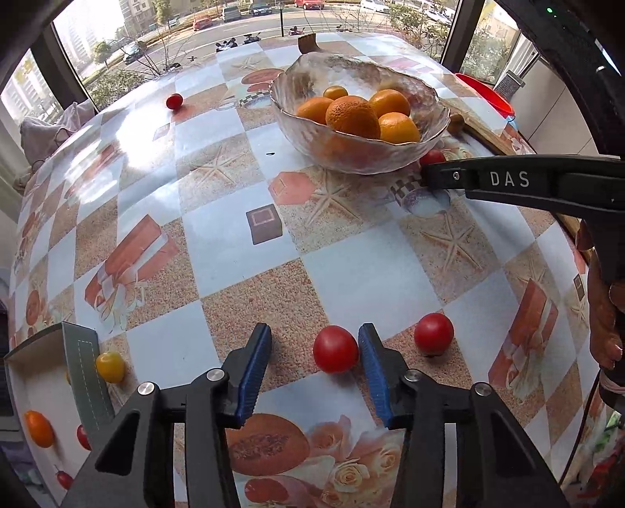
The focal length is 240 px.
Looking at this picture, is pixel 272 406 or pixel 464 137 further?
pixel 464 137

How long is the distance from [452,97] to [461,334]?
0.908 ft

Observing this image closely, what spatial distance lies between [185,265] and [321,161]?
109mm

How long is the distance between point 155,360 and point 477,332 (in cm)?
20.3

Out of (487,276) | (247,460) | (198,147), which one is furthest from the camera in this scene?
(198,147)

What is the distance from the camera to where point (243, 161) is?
16.5 cm

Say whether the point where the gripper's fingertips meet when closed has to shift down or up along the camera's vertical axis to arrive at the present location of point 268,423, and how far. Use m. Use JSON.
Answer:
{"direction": "down", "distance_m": 0.049}

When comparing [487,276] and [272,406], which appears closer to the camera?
[272,406]

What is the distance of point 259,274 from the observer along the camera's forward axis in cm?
13.6

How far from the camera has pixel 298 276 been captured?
5.35 inches

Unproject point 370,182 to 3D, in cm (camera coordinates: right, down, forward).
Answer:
(3.9, -5.9, 15.8)

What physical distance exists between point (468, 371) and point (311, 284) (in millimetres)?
112

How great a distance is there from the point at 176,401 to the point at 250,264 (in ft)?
0.291

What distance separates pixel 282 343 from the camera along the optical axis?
124mm

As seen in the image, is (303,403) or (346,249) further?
(346,249)

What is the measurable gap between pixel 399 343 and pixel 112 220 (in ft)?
0.779

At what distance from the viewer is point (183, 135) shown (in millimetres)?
179

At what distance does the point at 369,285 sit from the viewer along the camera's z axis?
134 mm

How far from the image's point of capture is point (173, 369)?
0.382 feet

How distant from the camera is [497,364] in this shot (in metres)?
0.116

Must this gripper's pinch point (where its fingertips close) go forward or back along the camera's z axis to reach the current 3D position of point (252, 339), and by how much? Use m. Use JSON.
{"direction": "back", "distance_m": 0.030}

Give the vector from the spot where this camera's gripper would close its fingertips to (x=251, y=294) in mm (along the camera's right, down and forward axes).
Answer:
(-36, -19, 2)

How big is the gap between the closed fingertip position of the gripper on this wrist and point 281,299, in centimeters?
2.5

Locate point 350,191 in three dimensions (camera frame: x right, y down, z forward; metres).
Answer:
(0.024, -0.051, 0.155)

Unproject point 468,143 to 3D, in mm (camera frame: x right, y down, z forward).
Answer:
(150, -121, 179)

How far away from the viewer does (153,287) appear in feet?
0.435

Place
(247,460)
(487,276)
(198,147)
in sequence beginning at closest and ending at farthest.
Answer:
(247,460) → (487,276) → (198,147)
